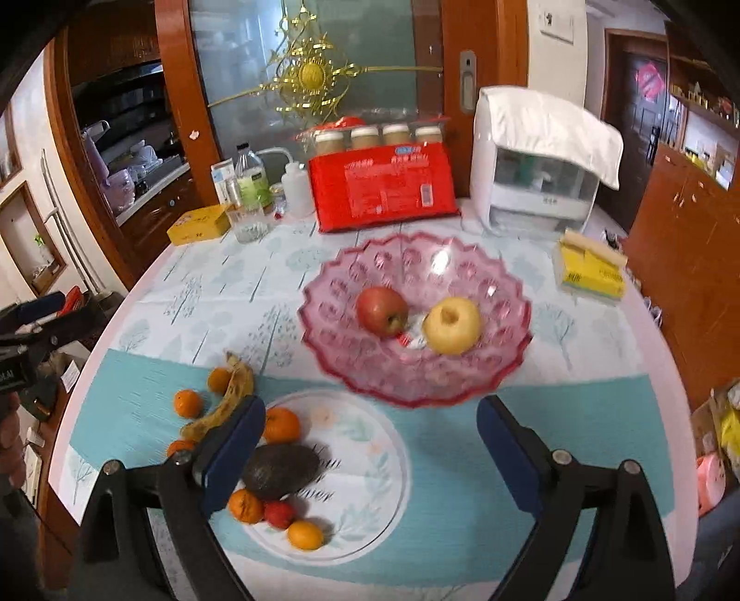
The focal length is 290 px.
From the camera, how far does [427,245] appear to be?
41.3cm

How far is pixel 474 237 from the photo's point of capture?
1.699ft

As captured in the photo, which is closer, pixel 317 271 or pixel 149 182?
pixel 317 271

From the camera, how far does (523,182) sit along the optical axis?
41.8 cm

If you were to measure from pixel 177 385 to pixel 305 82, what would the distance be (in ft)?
2.218

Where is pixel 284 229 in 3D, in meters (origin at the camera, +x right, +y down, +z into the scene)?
(-0.194, -0.200, 0.592)

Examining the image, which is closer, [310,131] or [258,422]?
[258,422]

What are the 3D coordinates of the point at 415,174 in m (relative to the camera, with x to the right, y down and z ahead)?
(0.086, -0.279, 0.494)

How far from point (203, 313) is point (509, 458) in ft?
1.628

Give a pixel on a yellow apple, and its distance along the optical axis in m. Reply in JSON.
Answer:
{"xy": [452, 325], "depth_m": 0.307}

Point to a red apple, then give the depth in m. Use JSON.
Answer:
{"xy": [382, 311], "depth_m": 0.332}

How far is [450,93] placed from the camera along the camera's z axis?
0.463 metres

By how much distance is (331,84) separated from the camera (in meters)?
0.480

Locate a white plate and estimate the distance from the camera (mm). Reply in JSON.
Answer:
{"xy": [370, 463], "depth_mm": 270}

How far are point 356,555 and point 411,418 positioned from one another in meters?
0.165

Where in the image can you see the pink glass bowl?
[504,365]

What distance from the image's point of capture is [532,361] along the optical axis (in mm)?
330

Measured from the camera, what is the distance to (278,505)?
21.6 centimetres

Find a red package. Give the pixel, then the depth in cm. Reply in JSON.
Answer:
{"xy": [382, 187], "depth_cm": 49.8}

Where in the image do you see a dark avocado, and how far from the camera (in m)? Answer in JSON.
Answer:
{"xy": [281, 469], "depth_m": 0.225}

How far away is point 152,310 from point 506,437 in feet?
2.050

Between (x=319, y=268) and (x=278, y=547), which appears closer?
(x=278, y=547)

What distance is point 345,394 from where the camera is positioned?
0.327 m
